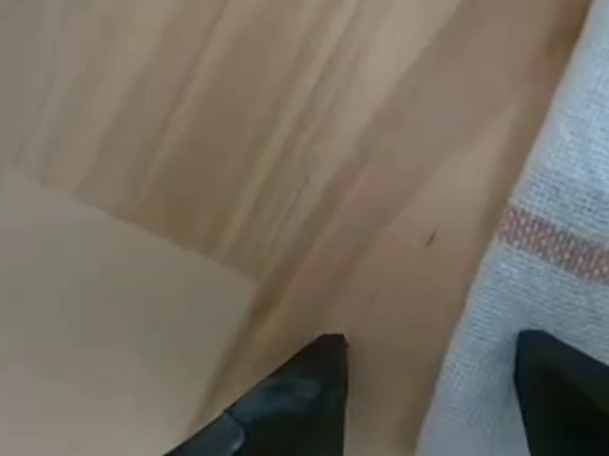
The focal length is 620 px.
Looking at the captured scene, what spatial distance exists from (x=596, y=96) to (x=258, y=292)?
0.190 ft

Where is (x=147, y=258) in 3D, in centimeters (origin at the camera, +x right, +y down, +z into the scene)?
(-2.2, 0.5, 9.2)

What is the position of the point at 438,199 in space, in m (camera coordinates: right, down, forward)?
(0.020, -0.004, 0.092)

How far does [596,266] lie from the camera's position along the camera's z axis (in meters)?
0.092

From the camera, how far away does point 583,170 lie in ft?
0.293

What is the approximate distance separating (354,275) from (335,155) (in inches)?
0.71

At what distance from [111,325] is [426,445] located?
0.053 m

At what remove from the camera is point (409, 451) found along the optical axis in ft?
0.322

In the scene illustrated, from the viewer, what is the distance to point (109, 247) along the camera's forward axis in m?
0.092

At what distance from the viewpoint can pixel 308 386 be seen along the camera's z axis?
0.266 feet

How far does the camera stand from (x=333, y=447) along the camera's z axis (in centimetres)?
9.0

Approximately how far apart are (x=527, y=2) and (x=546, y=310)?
46mm

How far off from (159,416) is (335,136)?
0.050m

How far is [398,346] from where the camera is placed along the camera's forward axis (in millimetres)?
95

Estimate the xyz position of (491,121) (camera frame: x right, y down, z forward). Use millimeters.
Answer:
(28, -16, 91)

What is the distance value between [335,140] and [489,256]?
1.16 inches

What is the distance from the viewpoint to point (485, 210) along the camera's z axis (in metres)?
0.093

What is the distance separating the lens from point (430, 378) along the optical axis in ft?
0.317
